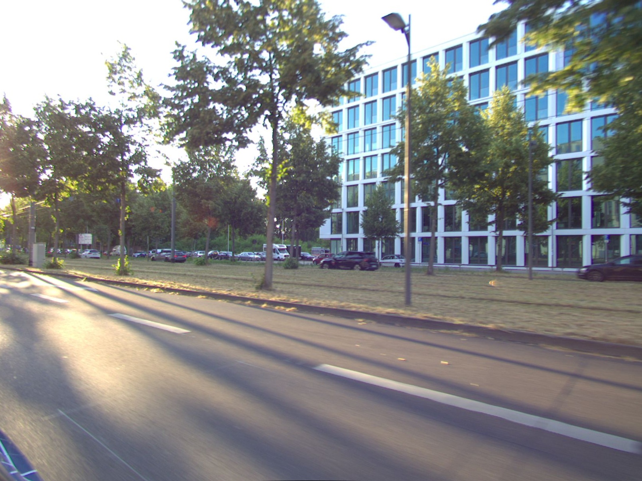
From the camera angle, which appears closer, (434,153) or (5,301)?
(5,301)

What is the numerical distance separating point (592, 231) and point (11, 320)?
40.8 meters

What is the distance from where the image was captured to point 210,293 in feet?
38.2

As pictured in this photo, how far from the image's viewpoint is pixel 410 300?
34.5 ft

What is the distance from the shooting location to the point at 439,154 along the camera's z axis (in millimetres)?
21042

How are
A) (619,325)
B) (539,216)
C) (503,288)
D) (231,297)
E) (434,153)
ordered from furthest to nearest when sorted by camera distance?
(539,216) > (434,153) > (503,288) > (231,297) > (619,325)

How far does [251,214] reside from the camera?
4644cm

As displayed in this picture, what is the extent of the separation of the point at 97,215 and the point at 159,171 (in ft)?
113

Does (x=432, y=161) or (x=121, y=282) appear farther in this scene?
(x=432, y=161)

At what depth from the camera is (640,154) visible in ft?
50.6

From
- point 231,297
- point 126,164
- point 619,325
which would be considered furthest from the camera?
point 126,164

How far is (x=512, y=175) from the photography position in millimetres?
26900

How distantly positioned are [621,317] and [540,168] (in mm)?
20416

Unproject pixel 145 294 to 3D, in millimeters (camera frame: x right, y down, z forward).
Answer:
(-5615, 1667, 12728)

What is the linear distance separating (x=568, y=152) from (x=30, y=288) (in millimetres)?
41352

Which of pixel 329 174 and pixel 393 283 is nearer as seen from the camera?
pixel 393 283

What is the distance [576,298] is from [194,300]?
1068 centimetres

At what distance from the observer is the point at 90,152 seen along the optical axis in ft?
56.5

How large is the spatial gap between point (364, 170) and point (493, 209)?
24.9 m

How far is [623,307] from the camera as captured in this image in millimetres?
9474

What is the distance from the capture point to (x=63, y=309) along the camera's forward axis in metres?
9.61

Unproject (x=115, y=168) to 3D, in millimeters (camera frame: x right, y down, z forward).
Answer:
(-8974, -3040, 17316)

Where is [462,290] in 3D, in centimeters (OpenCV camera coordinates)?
(485, 165, 1384)
